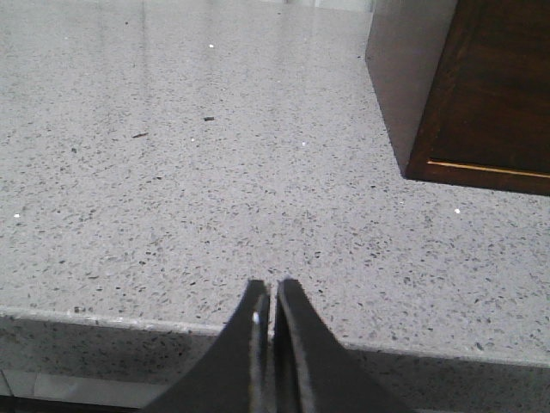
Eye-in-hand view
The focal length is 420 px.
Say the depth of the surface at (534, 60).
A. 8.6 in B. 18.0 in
A. 8.6 in
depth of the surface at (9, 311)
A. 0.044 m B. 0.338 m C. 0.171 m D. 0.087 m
C. 0.171 m
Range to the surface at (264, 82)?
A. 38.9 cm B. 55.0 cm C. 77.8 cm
A. 38.9 cm
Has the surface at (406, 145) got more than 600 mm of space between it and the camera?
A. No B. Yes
A. No
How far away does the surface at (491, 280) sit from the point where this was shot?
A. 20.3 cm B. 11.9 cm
A. 20.3 cm
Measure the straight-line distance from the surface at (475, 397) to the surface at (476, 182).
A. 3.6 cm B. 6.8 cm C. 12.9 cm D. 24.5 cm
C. 12.9 cm
